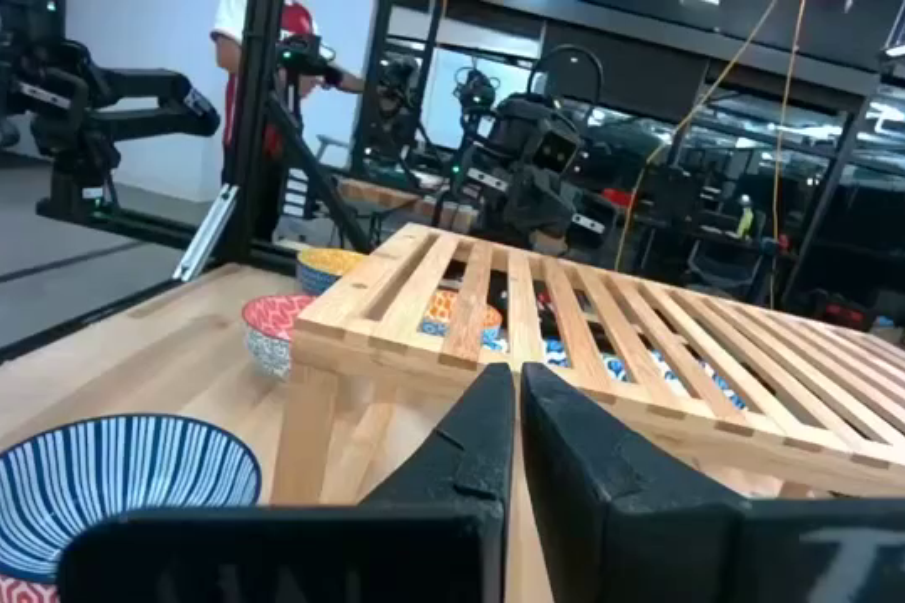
The lateral correction needed for the blue-patterned bowl seen at (x=109, y=464) is to the left.
Along where the gripper points, the separation between its tips and the blue-patterned bowl seen at (x=109, y=464) is 14.8 centimetres.
